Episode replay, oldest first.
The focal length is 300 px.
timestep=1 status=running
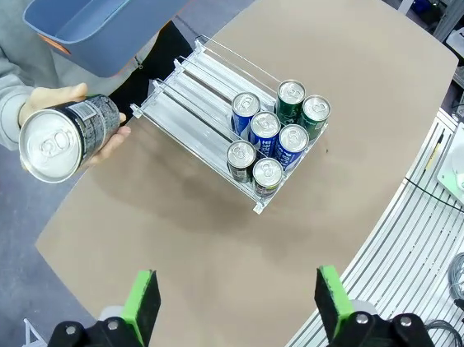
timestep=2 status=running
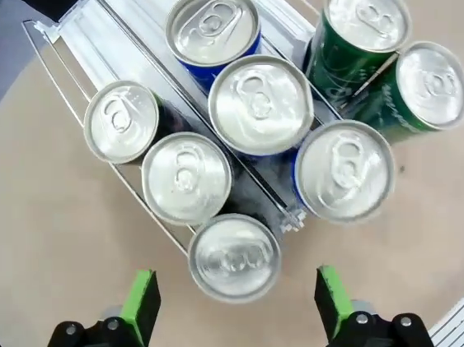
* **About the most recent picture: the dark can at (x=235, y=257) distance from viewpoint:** 0.160 m
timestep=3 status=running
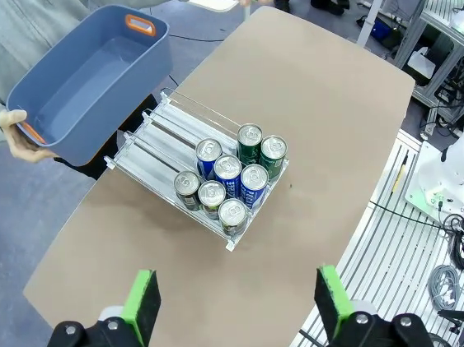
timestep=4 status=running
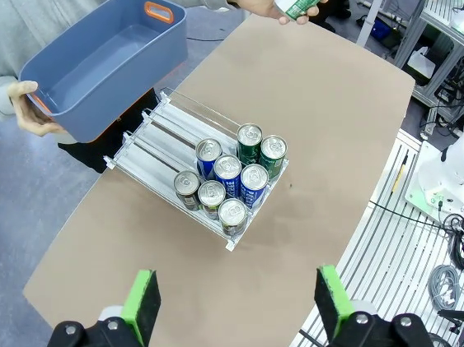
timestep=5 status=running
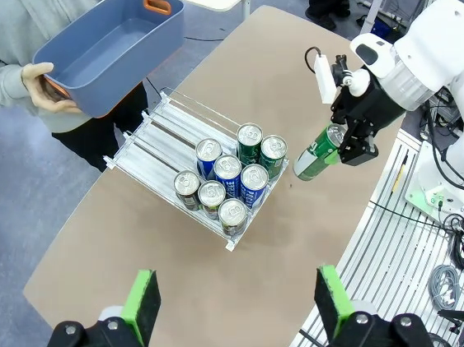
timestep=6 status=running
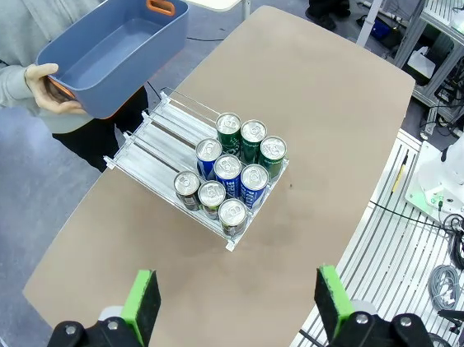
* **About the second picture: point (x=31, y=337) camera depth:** 0.318 m
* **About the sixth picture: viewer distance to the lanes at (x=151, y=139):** 0.733 m
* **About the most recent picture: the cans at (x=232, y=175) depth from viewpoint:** 0.547 m
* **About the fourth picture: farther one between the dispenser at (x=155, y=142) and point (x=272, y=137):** The dispenser at (x=155, y=142)
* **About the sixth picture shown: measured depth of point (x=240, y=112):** 0.763 m
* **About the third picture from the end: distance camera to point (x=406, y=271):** 0.724 m
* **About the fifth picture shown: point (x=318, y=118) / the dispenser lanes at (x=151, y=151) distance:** 0.440 m
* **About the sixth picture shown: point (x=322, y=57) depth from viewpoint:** 0.842 m
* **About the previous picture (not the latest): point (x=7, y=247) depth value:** 1.475 m
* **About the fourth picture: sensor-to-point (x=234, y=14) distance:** 2.211 m
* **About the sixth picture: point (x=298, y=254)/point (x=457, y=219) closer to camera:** Point (x=298, y=254)
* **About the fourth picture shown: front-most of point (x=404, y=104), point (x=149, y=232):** Point (x=149, y=232)
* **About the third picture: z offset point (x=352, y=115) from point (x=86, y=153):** 0.289 m
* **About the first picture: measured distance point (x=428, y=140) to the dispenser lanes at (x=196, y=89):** 0.702 m
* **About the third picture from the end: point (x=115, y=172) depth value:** 0.706 m
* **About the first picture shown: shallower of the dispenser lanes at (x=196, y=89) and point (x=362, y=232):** Point (x=362, y=232)
